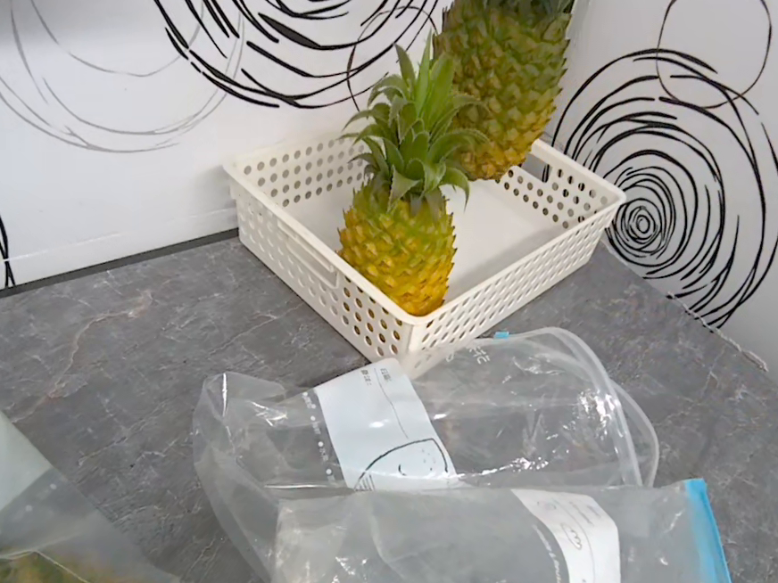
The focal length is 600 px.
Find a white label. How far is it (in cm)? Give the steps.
Pixel: (391, 452)
Opposite edges: (336, 455), (428, 418)
Apparent size = √((428 − 336)² + (455 − 418)²) = 99 px
True size ≈ 7.1 cm
Distance = focal length × true size / apparent size = 600 × 7.1 / 99 = 43.0 cm
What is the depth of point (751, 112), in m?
0.61
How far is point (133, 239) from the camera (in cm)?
58.6
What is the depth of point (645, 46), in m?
0.67
